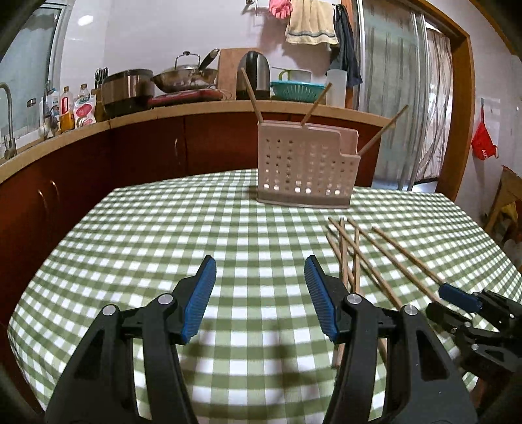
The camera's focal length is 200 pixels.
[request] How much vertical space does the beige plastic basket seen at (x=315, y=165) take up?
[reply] Approx. 0.142 meters
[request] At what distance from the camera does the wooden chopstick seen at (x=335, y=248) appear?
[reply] Approx. 0.264 meters
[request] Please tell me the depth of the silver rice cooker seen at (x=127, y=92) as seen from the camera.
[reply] Approx. 0.644 meters
